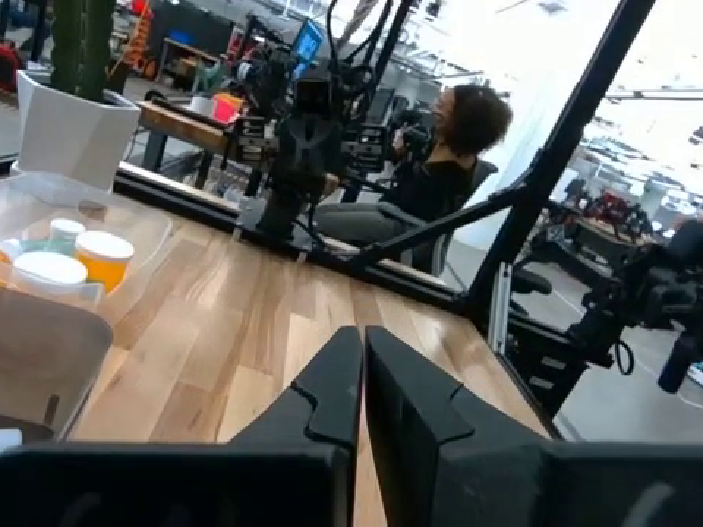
| the surface at (700,47) camera range | 462 centimetres |
| the surface at (377,294) camera range | 77 centimetres |
| the surface at (526,193) camera range | 77 centimetres |
| the surface at (110,103) camera range | 64 centimetres |
| the surface at (22,413) camera range | 28 centimetres |
| the surface at (211,30) camera range | 448 centimetres |
